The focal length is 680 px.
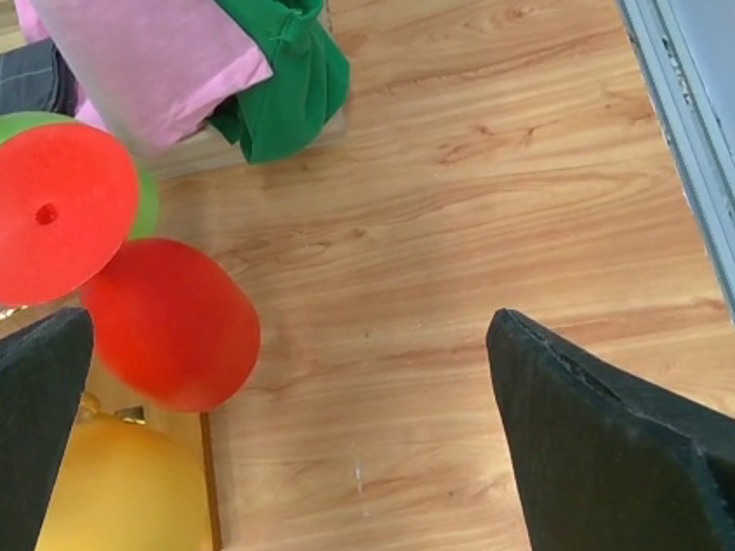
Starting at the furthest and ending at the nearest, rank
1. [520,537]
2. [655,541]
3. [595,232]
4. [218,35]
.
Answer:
[595,232]
[520,537]
[218,35]
[655,541]

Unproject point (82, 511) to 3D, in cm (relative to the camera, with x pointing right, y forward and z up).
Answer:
(-12.2, 28.5, -10.1)

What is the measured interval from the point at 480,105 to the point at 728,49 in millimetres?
205

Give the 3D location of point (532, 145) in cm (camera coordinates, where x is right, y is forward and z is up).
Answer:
(14.0, 58.2, 11.1)

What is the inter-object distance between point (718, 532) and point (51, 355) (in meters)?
0.111

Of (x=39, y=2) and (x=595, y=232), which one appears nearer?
(x=39, y=2)

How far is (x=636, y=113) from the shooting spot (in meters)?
0.575

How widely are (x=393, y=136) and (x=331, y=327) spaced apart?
0.593ft

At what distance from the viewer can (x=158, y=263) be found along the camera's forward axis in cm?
31.5

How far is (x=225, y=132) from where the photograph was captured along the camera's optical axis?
536 mm

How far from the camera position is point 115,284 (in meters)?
0.298

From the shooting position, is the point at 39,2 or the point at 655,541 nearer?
the point at 655,541

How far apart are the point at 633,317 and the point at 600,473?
462 mm

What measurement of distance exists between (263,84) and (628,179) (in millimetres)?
314

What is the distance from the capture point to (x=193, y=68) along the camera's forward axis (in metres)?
0.386

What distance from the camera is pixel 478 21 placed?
0.626m

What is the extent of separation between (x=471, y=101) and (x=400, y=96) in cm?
6.4

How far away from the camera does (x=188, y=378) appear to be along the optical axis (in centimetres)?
33.4

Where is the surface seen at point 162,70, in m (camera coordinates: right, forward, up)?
(-0.118, 0.377, 0.119)

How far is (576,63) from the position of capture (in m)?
0.598

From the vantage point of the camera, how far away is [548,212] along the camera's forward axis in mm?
562

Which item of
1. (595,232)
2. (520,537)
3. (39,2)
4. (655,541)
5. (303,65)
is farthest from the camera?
(595,232)

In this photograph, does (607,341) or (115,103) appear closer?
(115,103)
